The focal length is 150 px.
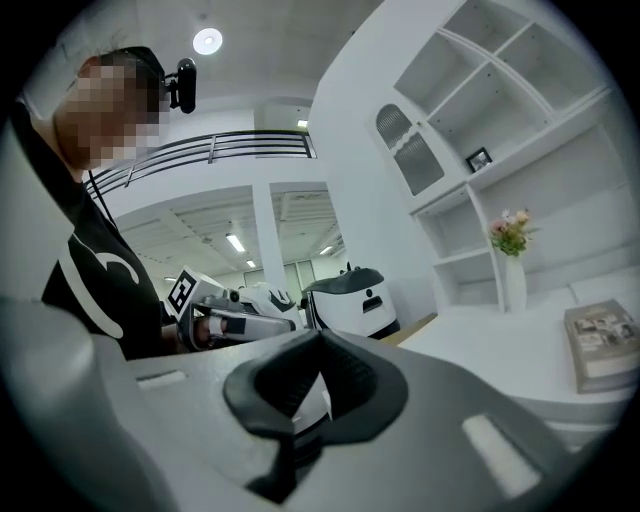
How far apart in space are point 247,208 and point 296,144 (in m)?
1.501

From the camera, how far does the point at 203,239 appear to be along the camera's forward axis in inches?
119.96

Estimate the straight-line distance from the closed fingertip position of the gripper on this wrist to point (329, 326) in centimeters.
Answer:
92.2

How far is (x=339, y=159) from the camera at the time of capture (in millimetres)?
1694

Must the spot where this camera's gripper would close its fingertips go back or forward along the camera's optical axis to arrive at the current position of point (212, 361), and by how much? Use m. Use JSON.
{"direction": "back", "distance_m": 0.059}

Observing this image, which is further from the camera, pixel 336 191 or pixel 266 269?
pixel 336 191

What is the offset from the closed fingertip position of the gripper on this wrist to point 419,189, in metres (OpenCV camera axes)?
(0.461, -0.360, 0.491)

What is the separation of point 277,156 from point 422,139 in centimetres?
241.8

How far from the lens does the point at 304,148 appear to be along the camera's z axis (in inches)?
94.82

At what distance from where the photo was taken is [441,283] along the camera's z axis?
0.612 m

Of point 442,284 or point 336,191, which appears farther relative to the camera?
point 336,191

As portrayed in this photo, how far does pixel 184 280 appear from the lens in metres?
0.160

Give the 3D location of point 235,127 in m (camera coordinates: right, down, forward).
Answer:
(-1.570, -2.335, 2.034)

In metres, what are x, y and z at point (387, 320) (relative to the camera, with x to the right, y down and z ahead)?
(0.454, 0.450, 0.947)

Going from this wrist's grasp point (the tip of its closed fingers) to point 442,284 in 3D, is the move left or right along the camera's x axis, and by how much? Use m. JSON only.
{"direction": "right", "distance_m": 0.595}

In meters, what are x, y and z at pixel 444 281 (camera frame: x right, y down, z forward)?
(0.612, 0.130, 0.625)

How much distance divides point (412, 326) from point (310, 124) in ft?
11.154

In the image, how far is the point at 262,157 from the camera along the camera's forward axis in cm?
214.8

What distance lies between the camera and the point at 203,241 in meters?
3.137

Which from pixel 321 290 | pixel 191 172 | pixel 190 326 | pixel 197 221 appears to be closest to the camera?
pixel 190 326

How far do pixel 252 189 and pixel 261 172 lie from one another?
0.286 meters

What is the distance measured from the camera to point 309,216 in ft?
11.538

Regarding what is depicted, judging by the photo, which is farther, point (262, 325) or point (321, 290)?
point (321, 290)

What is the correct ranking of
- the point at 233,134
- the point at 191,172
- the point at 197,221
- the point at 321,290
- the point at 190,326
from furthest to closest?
1. the point at 197,221
2. the point at 233,134
3. the point at 191,172
4. the point at 321,290
5. the point at 190,326

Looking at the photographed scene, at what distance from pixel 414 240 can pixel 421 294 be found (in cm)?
39.4

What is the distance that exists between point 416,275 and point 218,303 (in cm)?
116.5

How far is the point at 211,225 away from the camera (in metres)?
2.677
